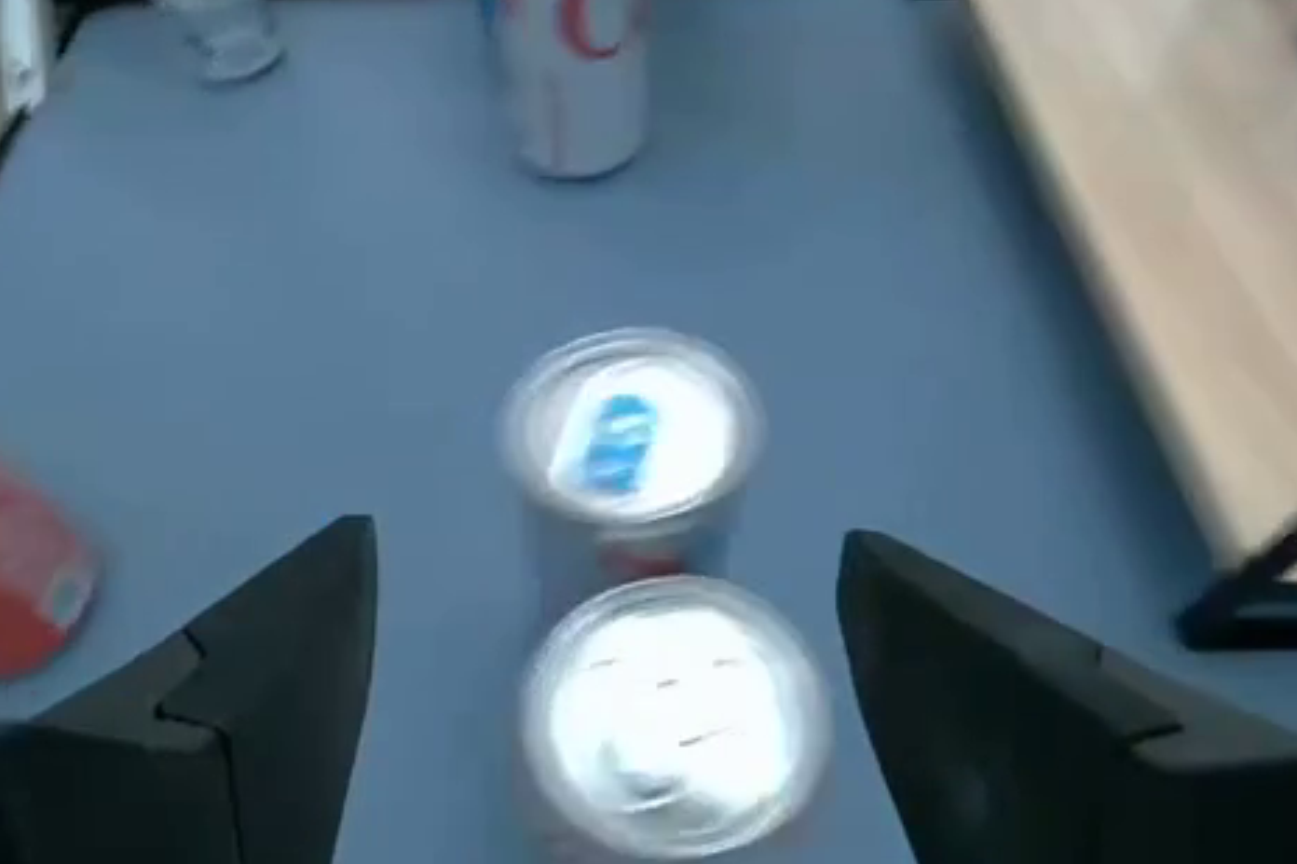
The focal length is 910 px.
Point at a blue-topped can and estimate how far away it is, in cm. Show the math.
Position in the image: (630, 412)
Edges: (608, 334), (668, 570)
Apparent size = √((668 - 608)² + (570 - 334)²) = 244 px
Physical size ≈ 5.6 cm
Distance = focal length · physical size / apparent size = 910 · 5.6 / 244 = 20.9 cm
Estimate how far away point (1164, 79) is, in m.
0.396
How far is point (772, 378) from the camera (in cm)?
36.9
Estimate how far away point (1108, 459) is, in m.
0.335
